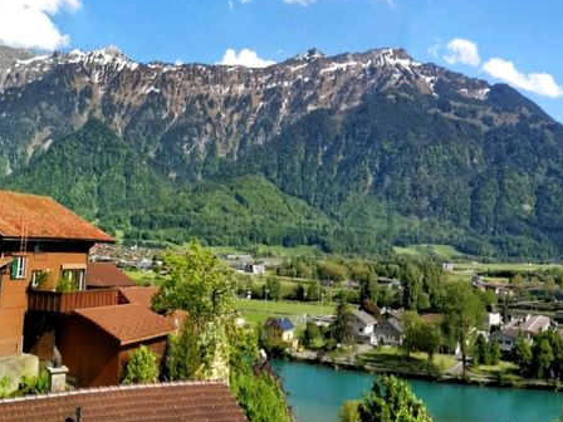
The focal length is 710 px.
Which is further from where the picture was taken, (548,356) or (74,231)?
(548,356)

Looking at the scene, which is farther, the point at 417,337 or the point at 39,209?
the point at 417,337

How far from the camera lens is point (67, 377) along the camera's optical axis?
22809 millimetres

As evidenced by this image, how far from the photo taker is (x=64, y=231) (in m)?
25.7

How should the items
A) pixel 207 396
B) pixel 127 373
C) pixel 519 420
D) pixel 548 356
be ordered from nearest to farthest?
pixel 207 396 < pixel 127 373 < pixel 519 420 < pixel 548 356

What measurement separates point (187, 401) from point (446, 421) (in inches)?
1754

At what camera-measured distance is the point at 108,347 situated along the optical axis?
74.1 ft

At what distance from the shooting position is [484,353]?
77834 millimetres

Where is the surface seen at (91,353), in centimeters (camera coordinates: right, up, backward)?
(-607, -455, -2286)

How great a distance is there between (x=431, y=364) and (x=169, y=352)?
56404 millimetres

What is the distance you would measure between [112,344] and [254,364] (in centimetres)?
1639

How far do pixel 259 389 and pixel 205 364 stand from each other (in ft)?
8.94

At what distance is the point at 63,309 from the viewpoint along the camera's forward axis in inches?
930

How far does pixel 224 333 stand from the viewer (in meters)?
25.8

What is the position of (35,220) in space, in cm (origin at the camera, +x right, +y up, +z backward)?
(-866, -34, -2534)

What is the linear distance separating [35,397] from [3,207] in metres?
15.5

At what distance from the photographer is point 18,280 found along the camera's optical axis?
77.6 feet

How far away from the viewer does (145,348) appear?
71.8 ft

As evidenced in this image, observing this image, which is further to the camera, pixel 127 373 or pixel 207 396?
pixel 127 373

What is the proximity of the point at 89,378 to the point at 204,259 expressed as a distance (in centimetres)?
716

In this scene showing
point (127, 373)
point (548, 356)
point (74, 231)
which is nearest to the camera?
point (127, 373)

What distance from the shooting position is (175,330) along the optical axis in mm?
25328

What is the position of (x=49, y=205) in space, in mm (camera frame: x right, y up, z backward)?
(-9200, 218, -28516)
